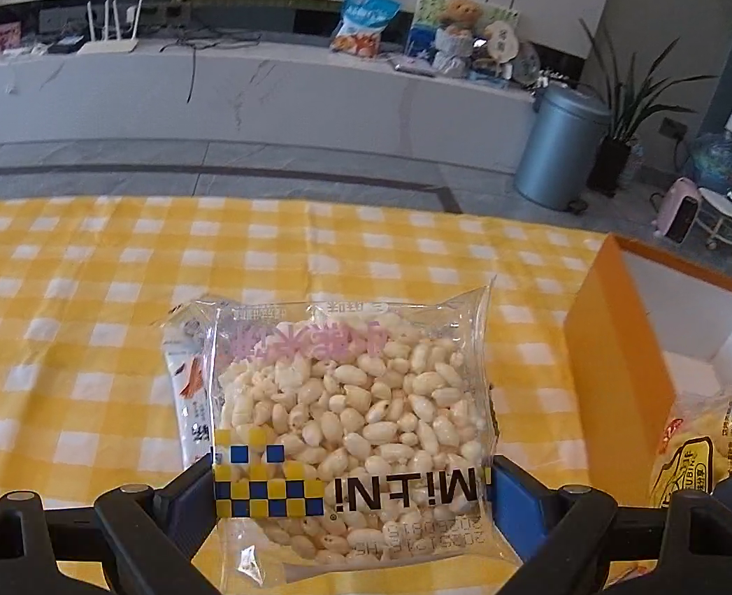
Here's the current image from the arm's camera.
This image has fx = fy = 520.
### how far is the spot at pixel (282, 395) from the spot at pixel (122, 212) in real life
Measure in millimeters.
489

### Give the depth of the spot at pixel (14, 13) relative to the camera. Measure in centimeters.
140.8

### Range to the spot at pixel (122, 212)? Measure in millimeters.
531

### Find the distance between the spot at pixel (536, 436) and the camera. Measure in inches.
15.5

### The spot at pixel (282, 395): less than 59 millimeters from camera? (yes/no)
no

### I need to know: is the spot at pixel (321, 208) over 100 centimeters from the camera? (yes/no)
no

